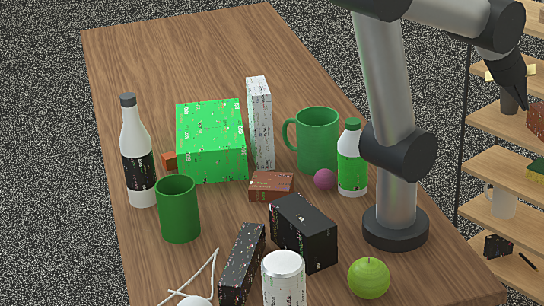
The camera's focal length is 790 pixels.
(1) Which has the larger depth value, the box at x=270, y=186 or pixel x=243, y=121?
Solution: pixel x=243, y=121
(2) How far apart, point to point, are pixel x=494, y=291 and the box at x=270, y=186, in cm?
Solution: approx. 47 cm
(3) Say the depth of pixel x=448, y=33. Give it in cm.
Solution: approx. 137 cm
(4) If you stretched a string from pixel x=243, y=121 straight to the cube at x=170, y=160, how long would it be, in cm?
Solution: approx. 25 cm
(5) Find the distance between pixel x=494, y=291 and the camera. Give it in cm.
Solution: approx. 128 cm
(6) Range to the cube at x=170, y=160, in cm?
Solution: approx. 164 cm
